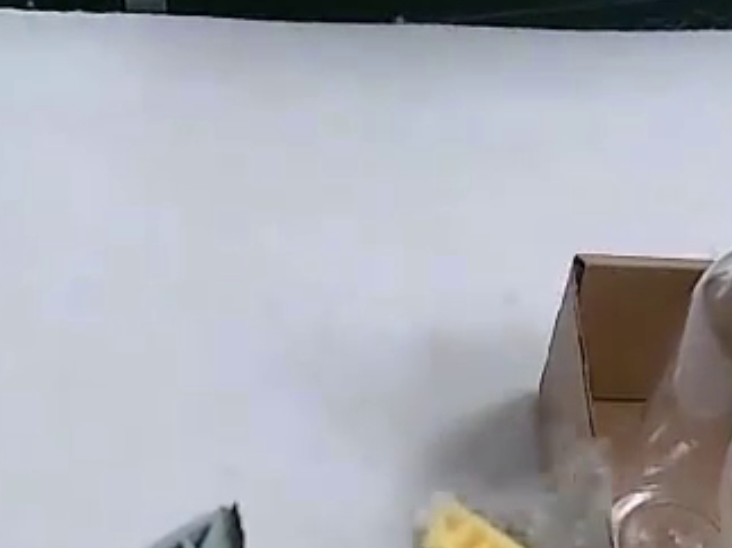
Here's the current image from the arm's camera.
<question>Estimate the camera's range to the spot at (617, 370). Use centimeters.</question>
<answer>Maybe 34.9 centimeters.</answer>
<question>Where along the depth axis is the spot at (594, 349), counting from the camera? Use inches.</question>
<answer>Close to 13.5 inches.</answer>
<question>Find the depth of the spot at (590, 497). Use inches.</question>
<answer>Roughly 11.1 inches.</answer>
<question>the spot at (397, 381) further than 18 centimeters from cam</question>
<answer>Yes</answer>
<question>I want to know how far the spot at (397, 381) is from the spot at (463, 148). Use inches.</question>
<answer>About 5.6 inches.</answer>
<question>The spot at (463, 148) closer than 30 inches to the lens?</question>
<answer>Yes</answer>
